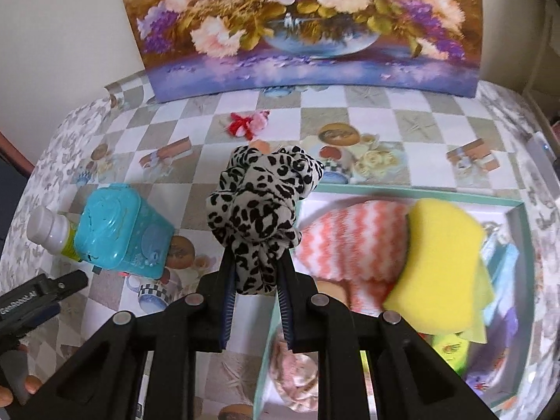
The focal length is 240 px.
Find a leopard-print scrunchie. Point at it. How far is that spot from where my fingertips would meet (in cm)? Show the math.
Where the fingertips would meet: pixel (255, 256), depth ≈ 12.9 cm
Leopard-print scrunchie: pixel (252, 216), depth ≈ 9.9 cm
Ahead = object depth - fingertip depth = 9.9 - 12.9 = -3.0 cm
Right of the fingertips ≈ -0.2 cm
Down from the fingertips ≈ -2.6 cm
Distance = √(ahead² + right² + down²) = √((-3.0)² + (-0.2)² + (-2.6)²) = 4.0 cm
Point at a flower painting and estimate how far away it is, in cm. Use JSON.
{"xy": [230, 4], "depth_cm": 26.8}
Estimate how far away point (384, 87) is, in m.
0.306
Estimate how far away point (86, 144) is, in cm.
43.9
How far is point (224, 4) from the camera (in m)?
0.270
